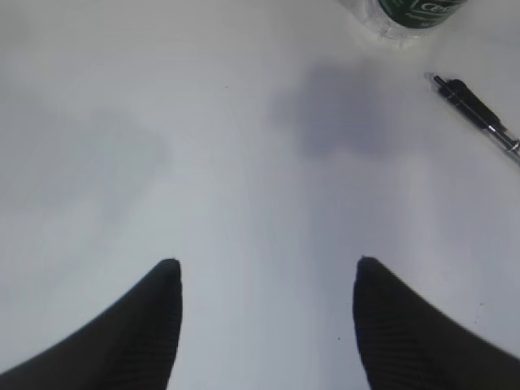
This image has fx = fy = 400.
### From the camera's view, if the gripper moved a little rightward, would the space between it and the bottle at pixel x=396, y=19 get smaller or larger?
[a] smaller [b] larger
a

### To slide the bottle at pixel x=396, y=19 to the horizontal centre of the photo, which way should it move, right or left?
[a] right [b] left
b

